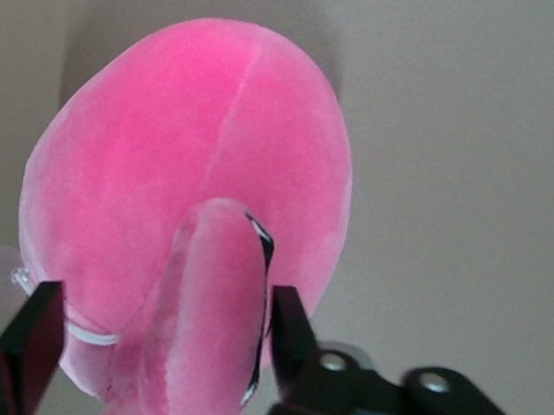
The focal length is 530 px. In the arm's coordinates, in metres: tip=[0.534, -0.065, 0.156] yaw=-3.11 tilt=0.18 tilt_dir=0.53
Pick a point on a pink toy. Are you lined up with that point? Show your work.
Pink toy: pixel (203, 143)
Where the gripper would land: (167, 330)
Error right in the image ≈ 0.010 m
Error up in the image ≈ 0.056 m
Image right, in the arm's axes = (cos(yaw), sin(yaw)) = (cos(-3.11), sin(-3.11)) = (-1.000, -0.032)
Image up, in the arm's axes = (-sin(yaw), cos(yaw)) = (0.032, -1.000)
Move = error right × image right + error up × image up = 0.010 × (-1.000, -0.032) + 0.056 × (0.032, -1.000) = (-0.008, -0.056) m
New position = tip + move = (0.534, -0.065) + (-0.008, -0.056) = (0.526, -0.121) m
Length of the move = √((-0.008)² + (-0.056)²) = 0.057 m
Lined up (within 0.02 m)? 0.057 ≥ 0.02, so no
